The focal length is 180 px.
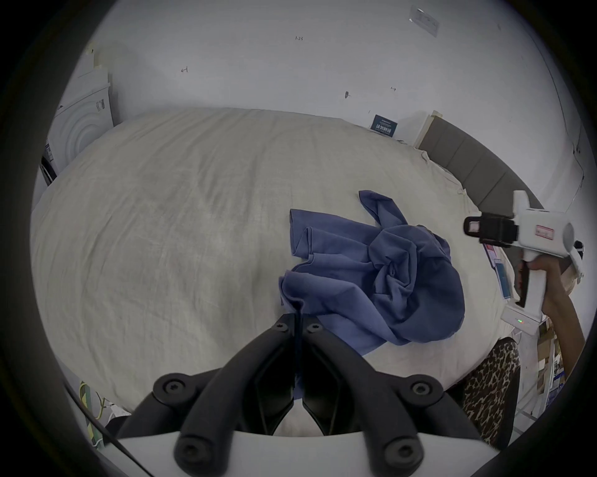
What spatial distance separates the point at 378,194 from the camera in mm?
353

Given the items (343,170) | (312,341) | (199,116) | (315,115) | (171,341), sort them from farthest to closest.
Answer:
(315,115), (199,116), (343,170), (171,341), (312,341)

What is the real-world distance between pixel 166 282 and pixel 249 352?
18.7 centimetres

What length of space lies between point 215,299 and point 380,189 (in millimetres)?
431

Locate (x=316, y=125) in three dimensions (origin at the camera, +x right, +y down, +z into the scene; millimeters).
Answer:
(77, -504, 673)

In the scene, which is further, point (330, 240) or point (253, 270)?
point (330, 240)

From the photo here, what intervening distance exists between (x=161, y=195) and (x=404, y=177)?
67.4 cm

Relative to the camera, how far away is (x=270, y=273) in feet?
0.737

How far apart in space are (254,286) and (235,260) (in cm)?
4.5

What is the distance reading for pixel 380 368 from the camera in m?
0.170

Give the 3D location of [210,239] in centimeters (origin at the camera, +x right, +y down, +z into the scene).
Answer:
(-12.7, 0.0, 23.2)

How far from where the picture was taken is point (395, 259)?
0.726 feet

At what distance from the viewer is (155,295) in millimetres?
166

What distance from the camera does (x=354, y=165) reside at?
0.464 m

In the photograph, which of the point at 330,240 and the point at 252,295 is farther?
the point at 330,240

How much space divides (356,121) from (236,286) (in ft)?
3.765

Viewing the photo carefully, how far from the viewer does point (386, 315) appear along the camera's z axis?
194mm

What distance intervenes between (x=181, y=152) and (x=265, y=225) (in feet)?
1.090

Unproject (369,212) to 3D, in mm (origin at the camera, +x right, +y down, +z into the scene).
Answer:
(146, -56, 345)

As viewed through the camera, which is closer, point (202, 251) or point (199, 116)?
point (202, 251)

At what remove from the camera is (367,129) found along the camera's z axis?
2.866 feet

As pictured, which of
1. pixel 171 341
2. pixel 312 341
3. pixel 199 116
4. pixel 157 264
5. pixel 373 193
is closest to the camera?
pixel 312 341

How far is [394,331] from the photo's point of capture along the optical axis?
0.179m
